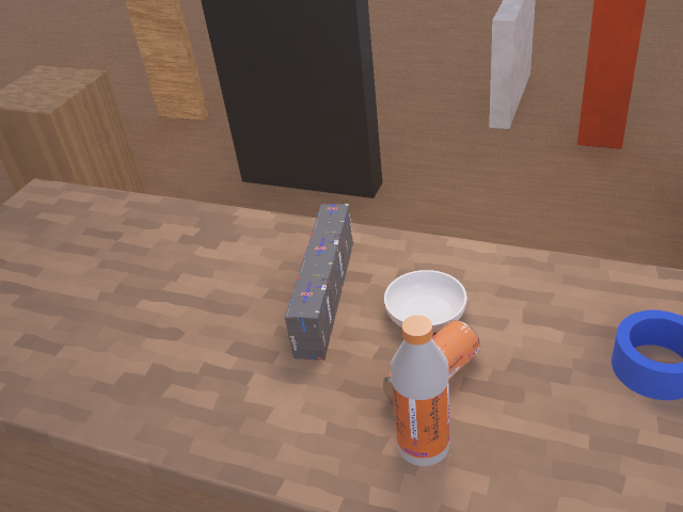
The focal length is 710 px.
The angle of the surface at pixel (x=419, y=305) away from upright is 90°.
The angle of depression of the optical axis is 39°.
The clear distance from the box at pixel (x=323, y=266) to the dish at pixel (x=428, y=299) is 0.071 meters.
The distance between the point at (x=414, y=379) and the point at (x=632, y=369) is 0.298 meters.
